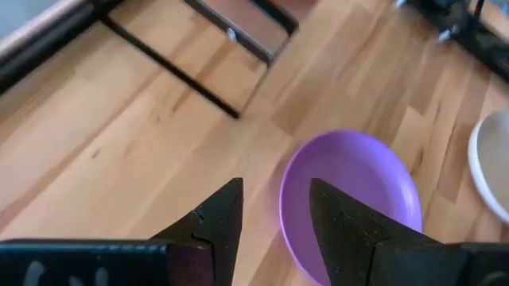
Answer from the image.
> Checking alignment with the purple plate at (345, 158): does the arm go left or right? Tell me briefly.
My answer: right.
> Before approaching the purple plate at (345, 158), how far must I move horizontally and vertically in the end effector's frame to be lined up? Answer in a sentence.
Shift 0.110m to the right and 0.081m down.
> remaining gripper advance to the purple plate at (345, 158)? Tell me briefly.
About 0.226m along the axis.
